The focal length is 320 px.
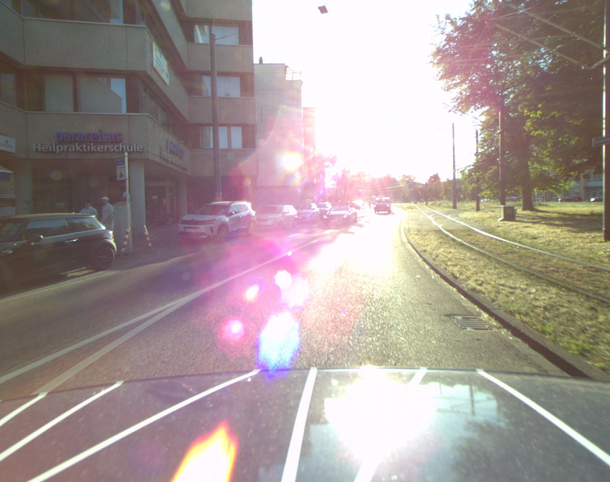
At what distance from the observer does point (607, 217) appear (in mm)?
8727

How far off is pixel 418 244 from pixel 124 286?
30.4 feet

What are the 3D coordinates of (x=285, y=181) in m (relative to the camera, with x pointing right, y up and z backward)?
(-2.29, 7.33, -39.10)

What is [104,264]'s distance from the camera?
8259mm

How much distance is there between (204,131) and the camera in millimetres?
24131

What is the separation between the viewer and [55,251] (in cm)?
699

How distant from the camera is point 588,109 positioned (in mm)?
11918

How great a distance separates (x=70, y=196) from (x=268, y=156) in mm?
21956

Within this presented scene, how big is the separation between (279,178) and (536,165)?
25924 mm

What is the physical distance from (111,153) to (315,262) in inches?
430

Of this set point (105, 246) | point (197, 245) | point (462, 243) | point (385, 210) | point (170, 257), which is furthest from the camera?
point (385, 210)

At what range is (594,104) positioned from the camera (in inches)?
493

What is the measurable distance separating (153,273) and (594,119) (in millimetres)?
18306

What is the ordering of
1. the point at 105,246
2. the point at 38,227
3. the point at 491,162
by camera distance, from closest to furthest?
the point at 38,227 → the point at 105,246 → the point at 491,162

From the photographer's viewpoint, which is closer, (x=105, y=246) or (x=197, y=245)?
(x=105, y=246)

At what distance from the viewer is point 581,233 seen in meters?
11.5

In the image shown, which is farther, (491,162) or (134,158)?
(491,162)

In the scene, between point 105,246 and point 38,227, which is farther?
point 105,246

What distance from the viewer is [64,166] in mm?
15739

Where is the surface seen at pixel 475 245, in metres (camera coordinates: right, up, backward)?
(5.96, -0.12, -11.16)

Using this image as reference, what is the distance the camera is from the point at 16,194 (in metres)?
14.2

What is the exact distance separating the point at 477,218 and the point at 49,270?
22.0m

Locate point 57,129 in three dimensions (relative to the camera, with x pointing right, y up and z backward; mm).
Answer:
(-10493, 4763, -13638)
